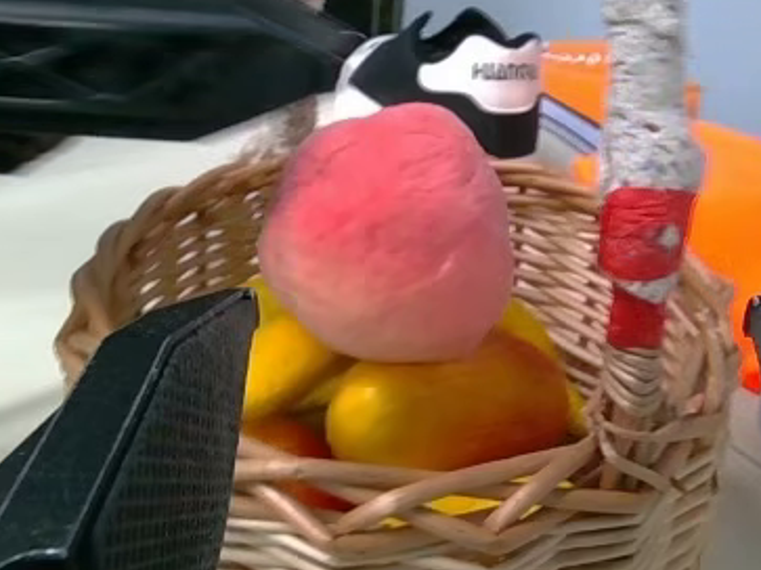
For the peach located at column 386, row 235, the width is 6 cm.
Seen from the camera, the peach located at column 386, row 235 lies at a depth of 20 cm.
